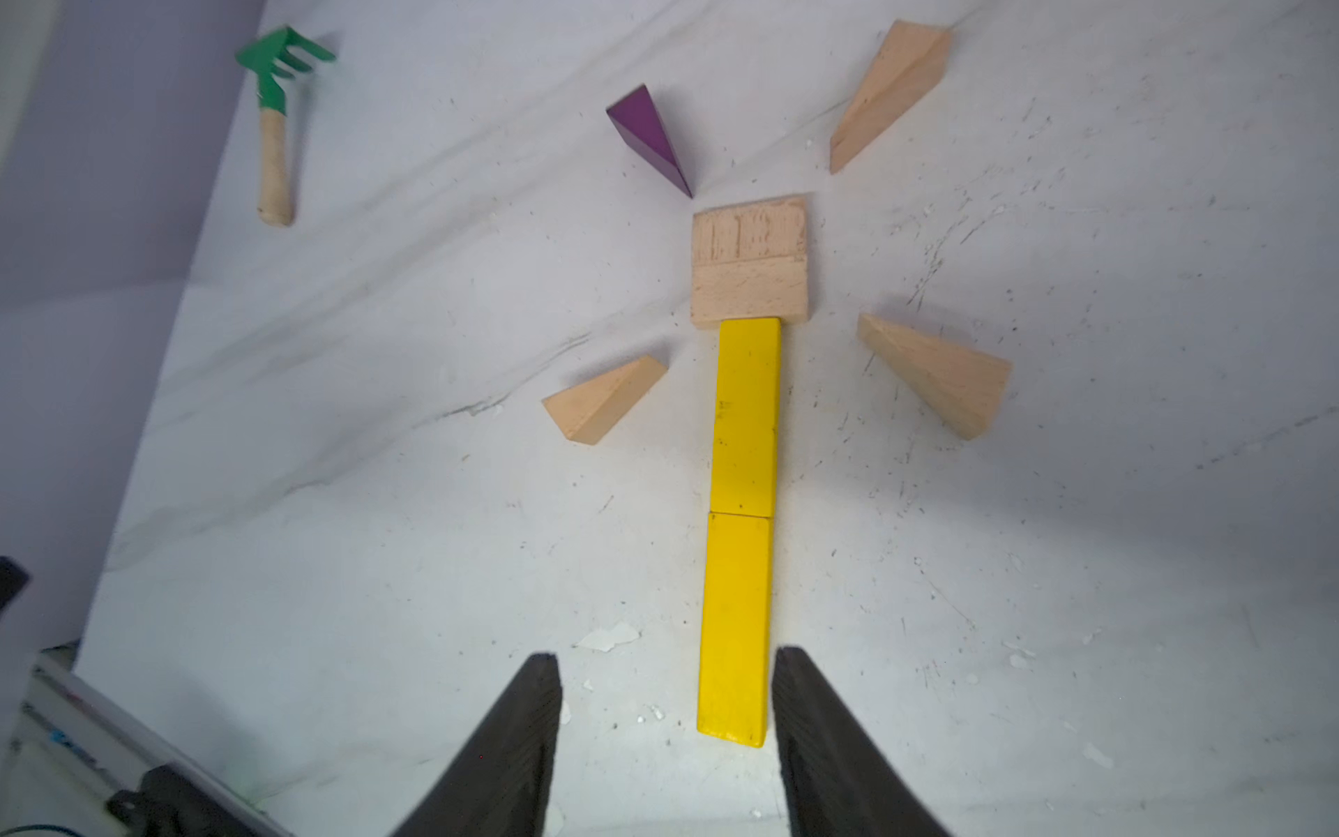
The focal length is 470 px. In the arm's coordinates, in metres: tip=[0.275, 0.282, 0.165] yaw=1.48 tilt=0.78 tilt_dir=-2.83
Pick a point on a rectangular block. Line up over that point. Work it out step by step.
Rectangular block: at (736, 594)
Going straight down, the gripper lands at: (767, 601)
Gap right in the image ≈ -0.014 m
Gap up in the image ≈ 0.002 m
Image right, in the arm's axes = (cos(yaw), sin(yaw)) = (cos(1.48), sin(1.48)) = (0.091, 0.996)
Image up, in the arm's axes = (-sin(yaw), cos(yaw)) = (-0.996, 0.091)
Move = gap right × image right + gap up × image up = -0.014 × (0.091, 0.996) + 0.002 × (-0.996, 0.091) = (-0.003, -0.014) m
Goal = tip + move = (0.275, 0.282) + (-0.003, -0.014) = (0.272, 0.268) m
Distance to move = √((-0.003)² + (-0.014)²) = 0.014 m
Lined up before the move (within 0.02 m)? 0.014 < 0.02, so yes
